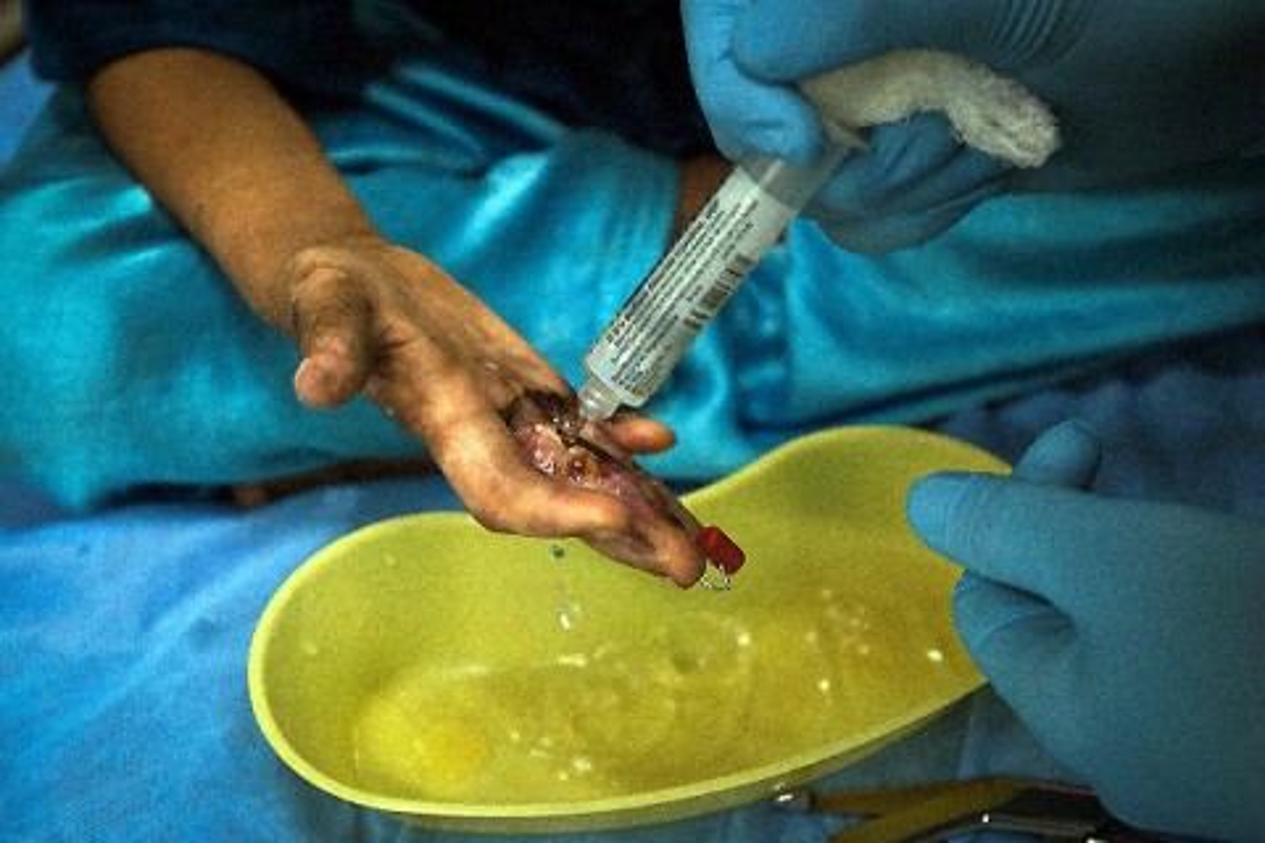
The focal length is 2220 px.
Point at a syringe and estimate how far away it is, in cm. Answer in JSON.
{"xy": [699, 275], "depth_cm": 62.4}
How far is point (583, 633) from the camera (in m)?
0.716
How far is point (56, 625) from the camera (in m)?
0.728
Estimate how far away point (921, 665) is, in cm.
69.9
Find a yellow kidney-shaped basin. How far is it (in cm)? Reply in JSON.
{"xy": [620, 654], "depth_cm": 71.3}
